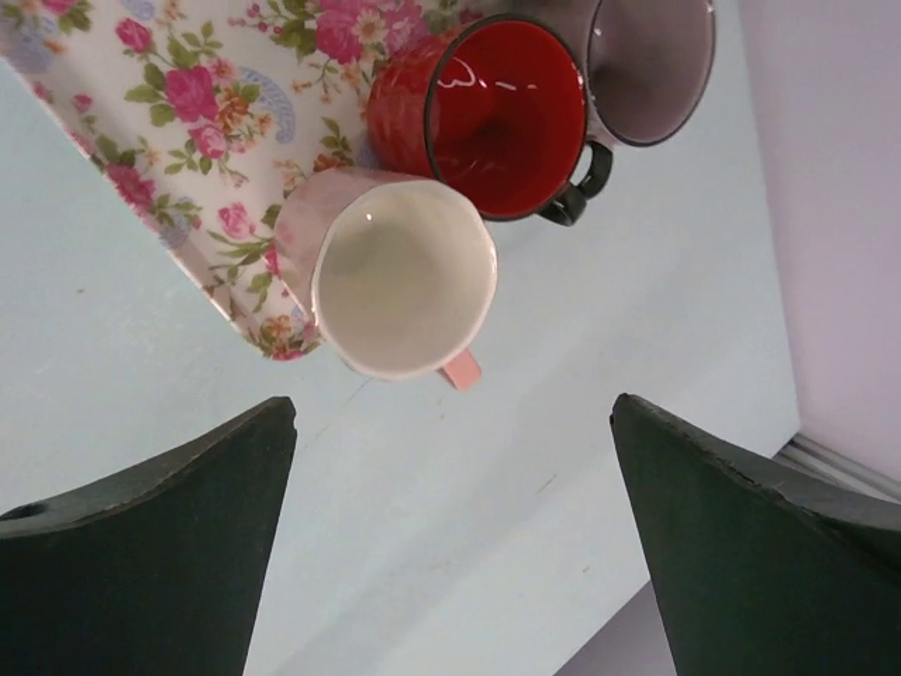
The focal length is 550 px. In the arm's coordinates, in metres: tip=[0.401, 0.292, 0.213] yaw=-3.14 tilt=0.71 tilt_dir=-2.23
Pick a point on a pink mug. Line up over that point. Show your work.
Pink mug: pixel (403, 275)
Spot straight below the gripper: (345, 312)
Error right in the picture ≈ 0.046 m
Error up in the picture ≈ 0.000 m
Picture right, in the arm's axes = (cos(yaw), sin(yaw)) = (cos(-3.14), sin(-3.14)) = (-1.000, -0.002)
Picture up, in the arm's axes = (-sin(yaw), cos(yaw)) = (0.002, -1.000)
Move = error right * picture right + error up * picture up = 0.046 * (-1.000, -0.002) + 0.000 * (0.002, -1.000) = (-0.046, 0.000) m
New position = tip + move = (0.401, 0.292) + (-0.046, 0.000) = (0.355, 0.292) m
Length of the move = sqrt((-0.046)^2 + 0.000^2) = 0.046 m
Lined up to begin with (within 0.02 m)? 0.046 >= 0.02, so no
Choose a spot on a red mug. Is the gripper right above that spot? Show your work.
Red mug: pixel (500, 120)
Spot straight below the gripper: (345, 312)
Error right in the picture ≈ 0.118 m
Error up in the picture ≈ 0.079 m
Picture right, in the arm's axes = (cos(yaw), sin(yaw)) = (cos(-3.14), sin(-3.14)) = (-1.000, -0.002)
Picture up, in the arm's axes = (-sin(yaw), cos(yaw)) = (0.002, -1.000)
Move = error right * picture right + error up * picture up = 0.118 * (-1.000, -0.002) + 0.079 * (0.002, -1.000) = (-0.118, -0.079) m
New position = tip + move = (0.401, 0.292) + (-0.118, -0.079) = (0.283, 0.213) m
Length of the move = sqrt((-0.118)^2 + (-0.079)^2) = 0.142 m
Lined up (within 0.02 m)? 0.142 >= 0.02, so no
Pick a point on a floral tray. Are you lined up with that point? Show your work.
Floral tray: pixel (168, 128)
Spot straight below the gripper: (345, 312)
Error right in the picture ≈ -0.053 m
Error up in the picture ≈ 0.074 m
Picture right, in the arm's axes = (cos(yaw), sin(yaw)) = (cos(-3.14), sin(-3.14)) = (-1.000, -0.002)
Picture up, in the arm's axes = (-sin(yaw), cos(yaw)) = (0.002, -1.000)
Move = error right * picture right + error up * picture up = -0.053 * (-1.000, -0.002) + 0.074 * (0.002, -1.000) = (0.053, -0.074) m
New position = tip + move = (0.401, 0.292) + (0.053, -0.074) = (0.454, 0.218) m
Length of the move = sqrt(0.053^2 + (-0.074)^2) = 0.091 m
Lined up (within 0.02 m)? 0.091 >= 0.02, so no
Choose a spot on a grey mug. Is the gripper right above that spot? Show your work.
Grey mug: pixel (649, 64)
Spot straight below the gripper: (345, 312)
Error right in the picture ≈ 0.190 m
Error up in the picture ≈ 0.108 m
Picture right, in the arm's axes = (cos(yaw), sin(yaw)) = (cos(-3.14), sin(-3.14)) = (-1.000, -0.002)
Picture up, in the arm's axes = (-sin(yaw), cos(yaw)) = (0.002, -1.000)
Move = error right * picture right + error up * picture up = 0.190 * (-1.000, -0.002) + 0.108 * (0.002, -1.000) = (-0.190, -0.108) m
New position = tip + move = (0.401, 0.292) + (-0.190, -0.108) = (0.211, 0.184) m
Length of the move = sqrt((-0.190)^2 + (-0.108)^2) = 0.219 m
Lined up (within 0.02 m)? 0.219 >= 0.02, so no
